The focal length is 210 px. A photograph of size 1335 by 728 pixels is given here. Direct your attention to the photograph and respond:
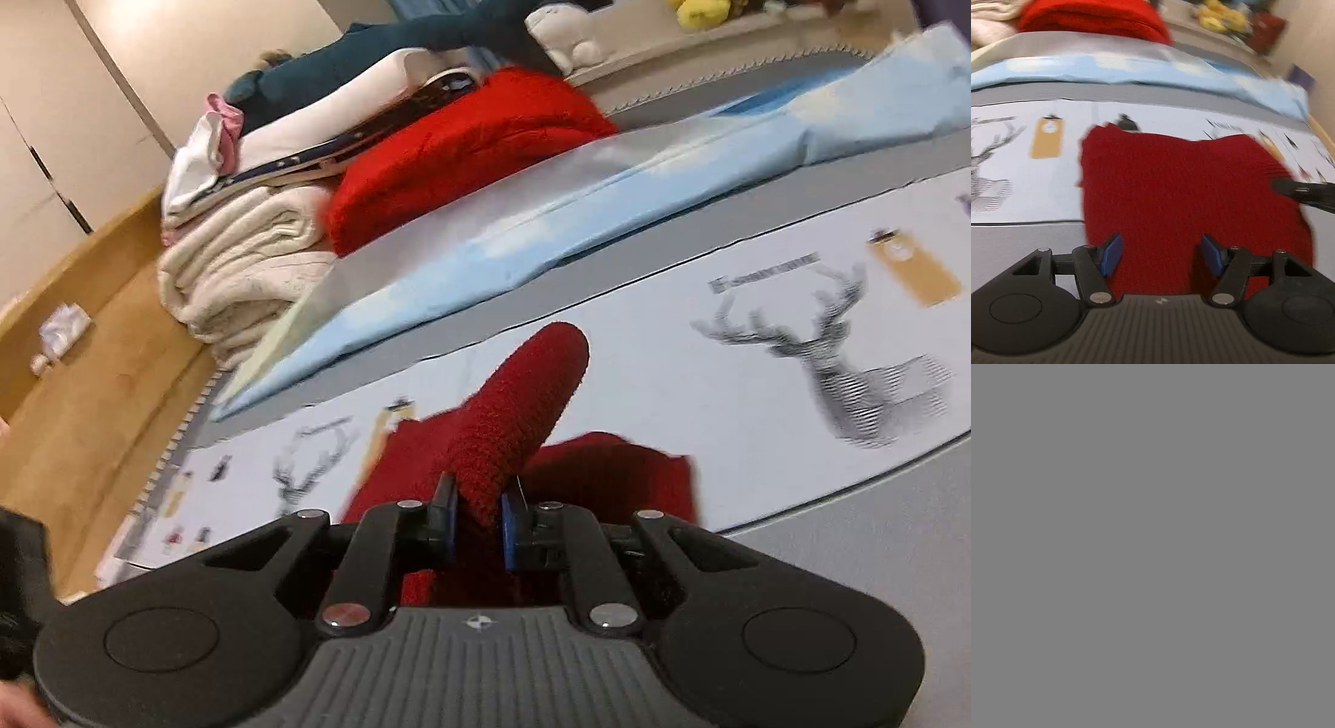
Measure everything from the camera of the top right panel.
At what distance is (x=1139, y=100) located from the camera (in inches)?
20.98

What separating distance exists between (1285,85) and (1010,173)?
120.9 cm

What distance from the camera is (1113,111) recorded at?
47.3 cm

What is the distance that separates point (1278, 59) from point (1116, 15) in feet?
4.322

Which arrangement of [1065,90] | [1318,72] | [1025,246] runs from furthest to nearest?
[1318,72]
[1065,90]
[1025,246]

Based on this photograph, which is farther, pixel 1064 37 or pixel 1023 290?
pixel 1064 37

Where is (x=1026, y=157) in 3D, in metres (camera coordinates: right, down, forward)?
(-0.231, -0.046, 0.329)

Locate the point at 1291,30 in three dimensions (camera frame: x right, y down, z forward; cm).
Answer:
(97.8, -112.4, 95.6)

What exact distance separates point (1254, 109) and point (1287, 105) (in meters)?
0.315

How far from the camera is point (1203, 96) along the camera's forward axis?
25.61 inches

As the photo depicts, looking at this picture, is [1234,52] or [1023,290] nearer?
[1023,290]

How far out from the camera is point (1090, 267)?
8.1 centimetres

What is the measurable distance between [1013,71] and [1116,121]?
1.256ft

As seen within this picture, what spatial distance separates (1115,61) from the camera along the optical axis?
2.015 ft

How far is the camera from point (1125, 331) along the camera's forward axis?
1.78 inches

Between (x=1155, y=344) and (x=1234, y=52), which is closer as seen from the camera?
(x=1155, y=344)

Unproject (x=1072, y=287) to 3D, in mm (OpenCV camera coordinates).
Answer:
(-98, 124, 213)

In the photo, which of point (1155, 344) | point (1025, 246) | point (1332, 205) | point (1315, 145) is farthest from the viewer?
point (1315, 145)

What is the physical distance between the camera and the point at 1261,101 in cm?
76.2

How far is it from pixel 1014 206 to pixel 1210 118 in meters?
0.527

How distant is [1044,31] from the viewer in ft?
1.529

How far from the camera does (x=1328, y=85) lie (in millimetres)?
969

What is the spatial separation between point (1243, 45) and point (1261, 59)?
0.670 feet
